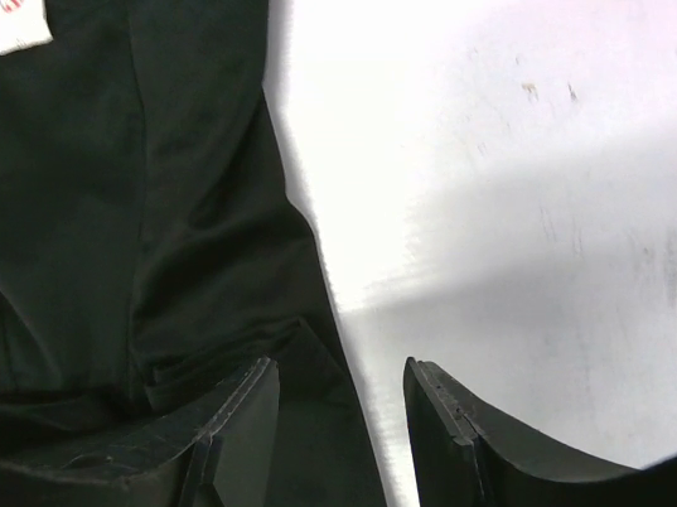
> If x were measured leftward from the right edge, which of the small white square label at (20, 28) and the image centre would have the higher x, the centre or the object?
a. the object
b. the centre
a. the object
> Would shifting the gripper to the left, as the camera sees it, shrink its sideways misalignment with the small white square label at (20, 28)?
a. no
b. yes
b. yes
